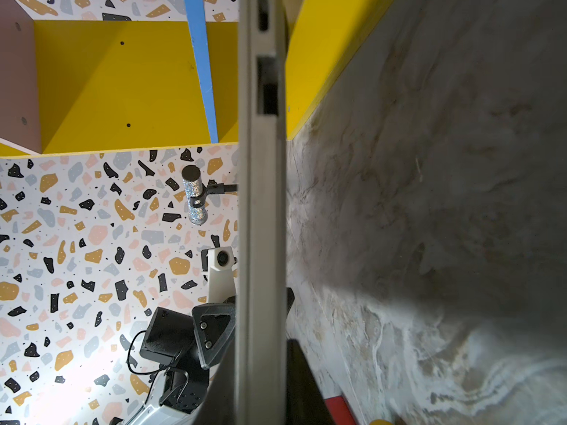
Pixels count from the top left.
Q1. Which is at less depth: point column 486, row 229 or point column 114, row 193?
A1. point column 486, row 229

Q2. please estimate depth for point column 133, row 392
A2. about 72.3 cm

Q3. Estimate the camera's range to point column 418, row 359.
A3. about 18.7 cm

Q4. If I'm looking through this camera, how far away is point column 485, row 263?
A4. about 13.4 cm

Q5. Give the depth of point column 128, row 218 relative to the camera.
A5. about 74.4 cm

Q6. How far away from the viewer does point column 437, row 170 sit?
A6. about 15.7 cm

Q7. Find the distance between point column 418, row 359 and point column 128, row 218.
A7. about 81.5 cm

